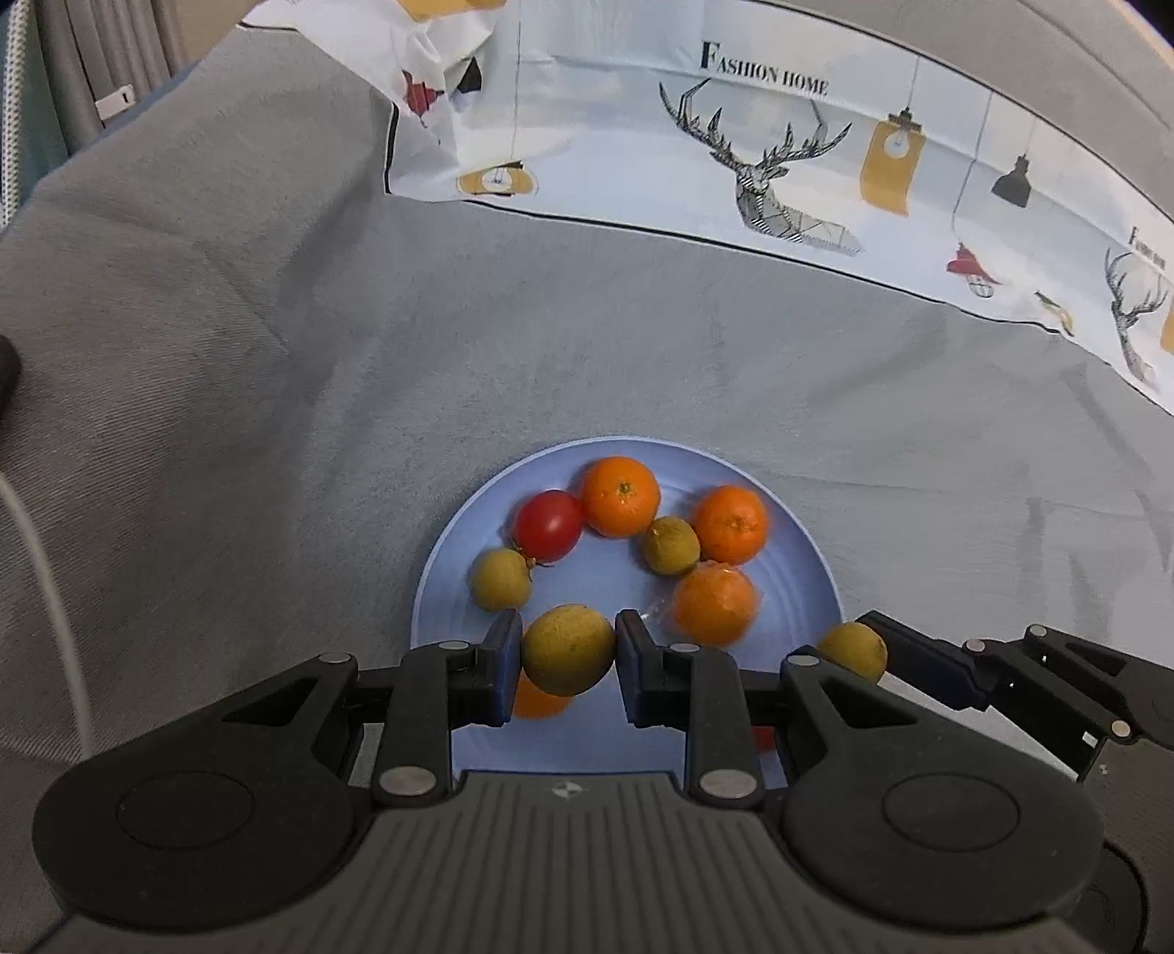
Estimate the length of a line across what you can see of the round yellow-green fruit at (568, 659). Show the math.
Physical span ≈ 2.5 cm
Edges: (568, 604), (568, 697)
Apparent span = 697 − 604 = 93 px
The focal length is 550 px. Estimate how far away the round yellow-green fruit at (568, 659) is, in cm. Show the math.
Depth = focal length × physical span / apparent span = 550 × 2.5 / 93 = 14.8 cm
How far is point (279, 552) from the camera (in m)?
0.234
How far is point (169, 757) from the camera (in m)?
0.049
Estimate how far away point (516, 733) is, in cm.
21.3
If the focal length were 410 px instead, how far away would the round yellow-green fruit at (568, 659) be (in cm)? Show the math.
Depth = focal length × physical span / apparent span = 410 × 2.5 / 93 = 11.0 cm
